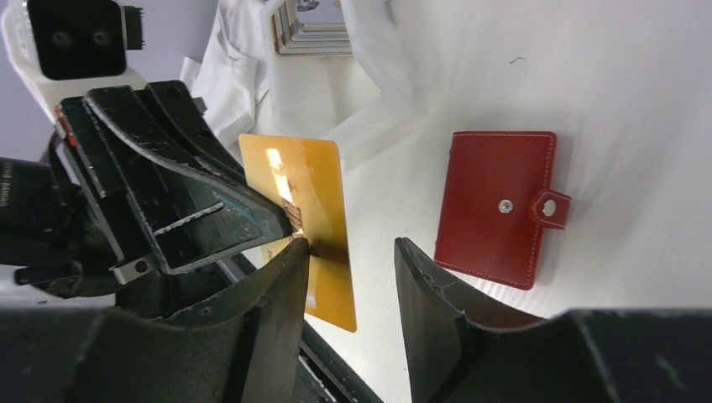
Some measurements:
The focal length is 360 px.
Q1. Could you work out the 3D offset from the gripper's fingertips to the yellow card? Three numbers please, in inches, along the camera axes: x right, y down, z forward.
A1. [-0.9, -1.2, -0.2]

